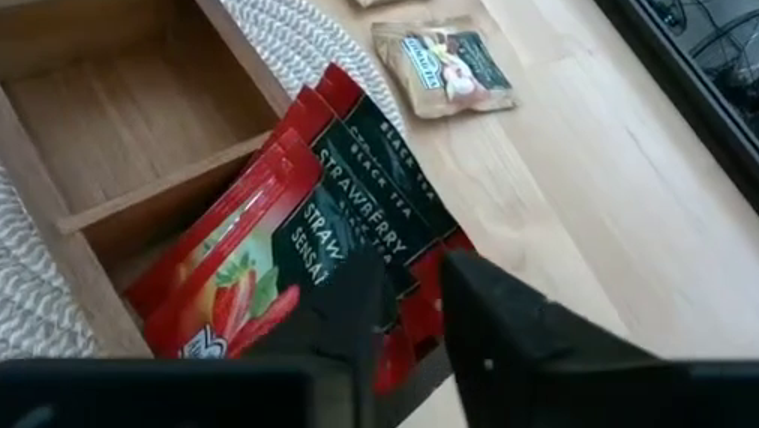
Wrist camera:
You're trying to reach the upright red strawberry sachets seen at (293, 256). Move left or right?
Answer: It's left for the upright red strawberry sachets seen at (293, 256).
